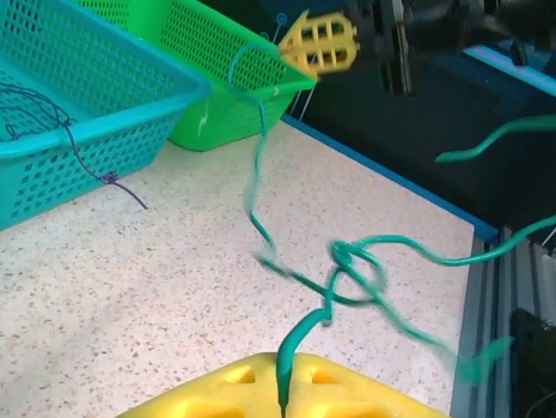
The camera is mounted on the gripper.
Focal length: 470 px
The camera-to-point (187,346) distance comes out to 34.6 centimeters.
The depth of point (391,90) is 36.1 centimeters.
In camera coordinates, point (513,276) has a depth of 60.7 centimeters.
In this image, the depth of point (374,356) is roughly 40.5 centimeters.
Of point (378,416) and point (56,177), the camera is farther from point (56,177).
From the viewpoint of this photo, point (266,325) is 39.0 centimeters away.
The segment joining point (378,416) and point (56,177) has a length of 36.2 centimeters.
